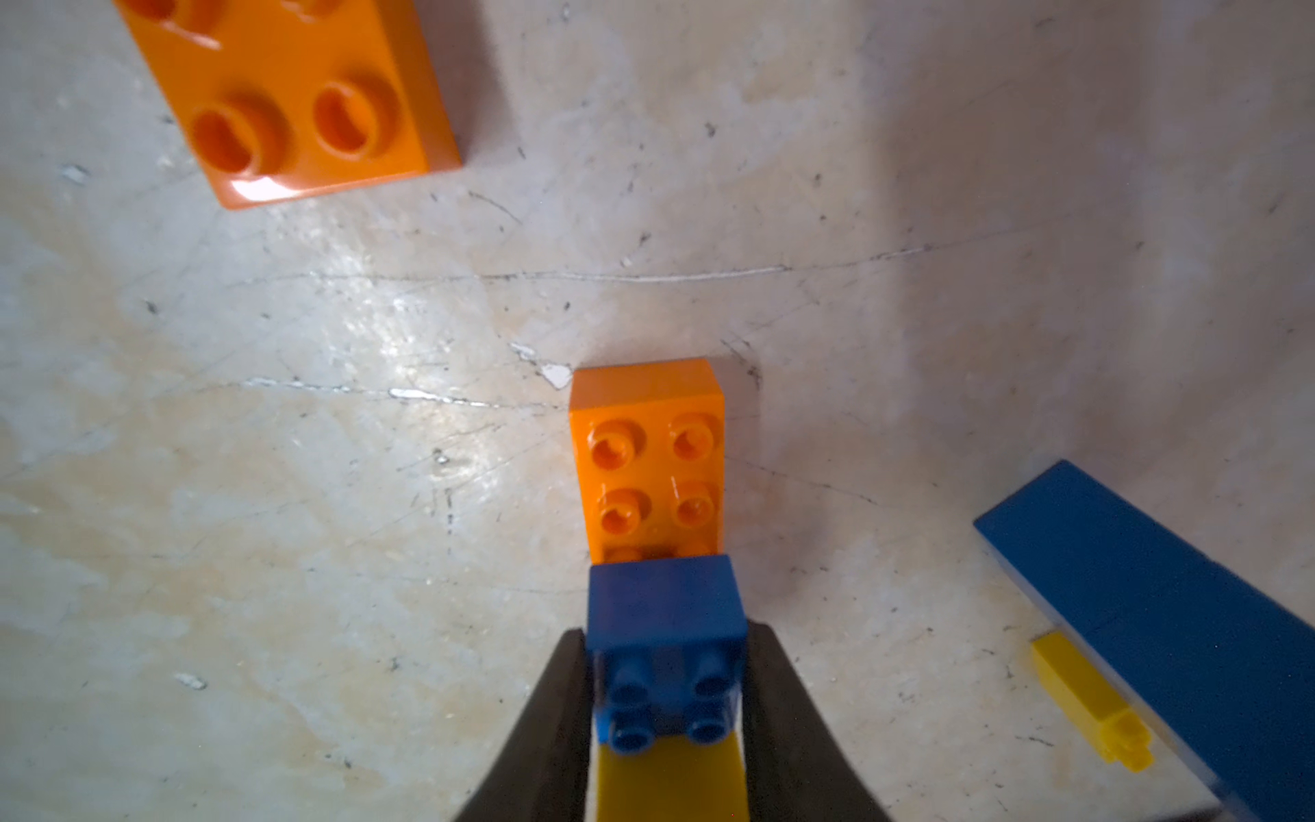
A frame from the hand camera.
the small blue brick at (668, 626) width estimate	2.8 centimetres
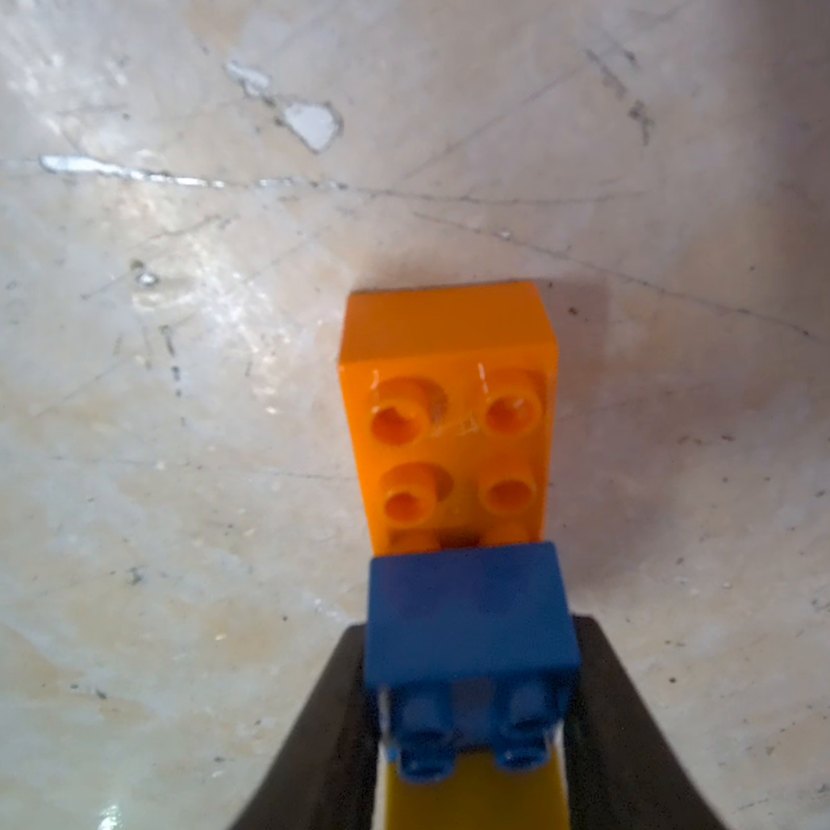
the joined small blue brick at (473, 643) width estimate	3.1 centimetres
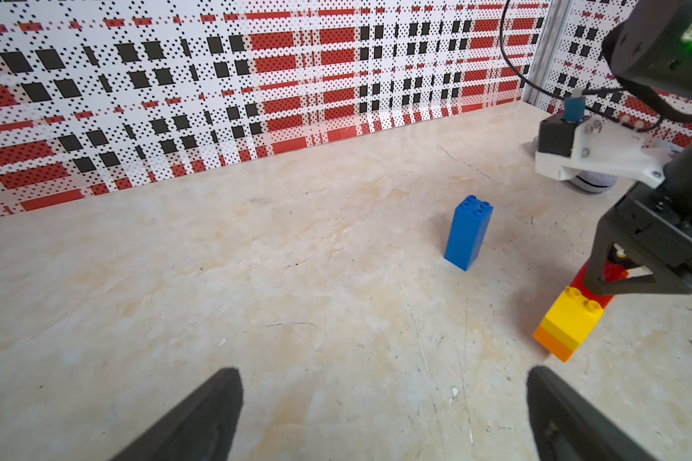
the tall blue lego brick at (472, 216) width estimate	3.7 centimetres
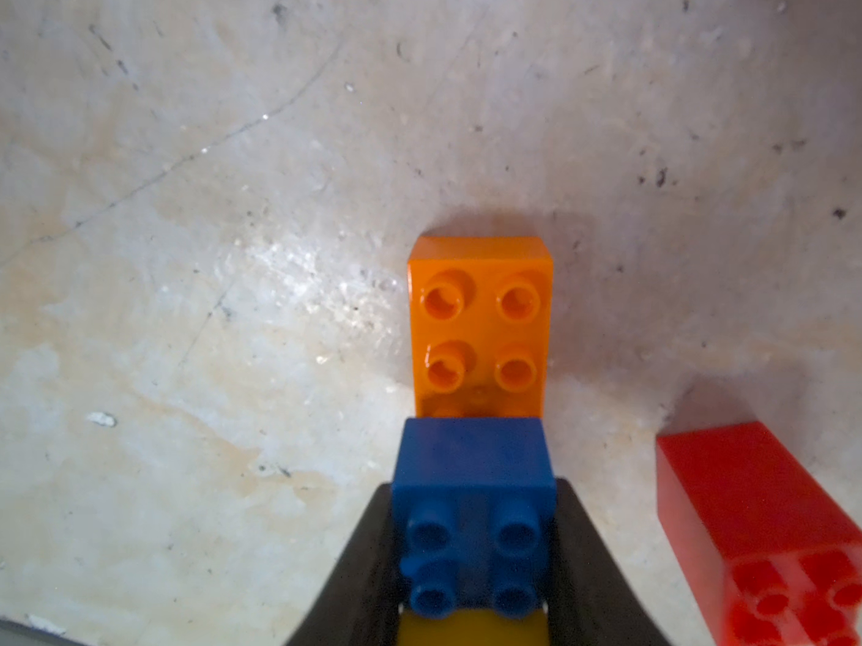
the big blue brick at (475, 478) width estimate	3.1 centimetres
